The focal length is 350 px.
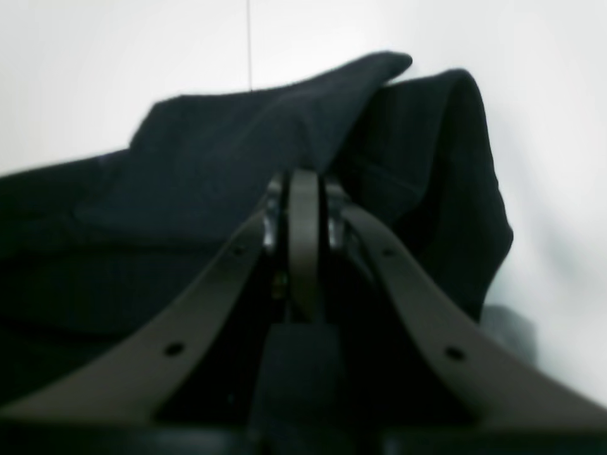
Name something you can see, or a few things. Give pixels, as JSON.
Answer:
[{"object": "T-shirt", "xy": [210, 151]}]

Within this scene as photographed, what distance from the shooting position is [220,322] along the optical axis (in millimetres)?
64

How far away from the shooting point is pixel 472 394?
1.91 inches

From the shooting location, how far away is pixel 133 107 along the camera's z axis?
28.4 cm

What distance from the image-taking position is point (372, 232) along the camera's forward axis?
9.1 cm

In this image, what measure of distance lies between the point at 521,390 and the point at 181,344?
0.177ft

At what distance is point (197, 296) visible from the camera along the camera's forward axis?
0.07 m

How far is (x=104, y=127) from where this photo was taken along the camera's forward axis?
0.29 meters

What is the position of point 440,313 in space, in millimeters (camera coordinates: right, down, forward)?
(26, 16, 65)

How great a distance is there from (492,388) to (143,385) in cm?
5.1

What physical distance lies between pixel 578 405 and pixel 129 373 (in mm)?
65

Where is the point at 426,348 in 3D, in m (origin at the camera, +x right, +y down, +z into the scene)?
(0.021, 0.020, 0.058)

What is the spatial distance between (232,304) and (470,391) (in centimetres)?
4.4

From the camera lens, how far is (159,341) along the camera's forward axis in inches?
2.36

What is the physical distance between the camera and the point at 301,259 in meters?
0.10
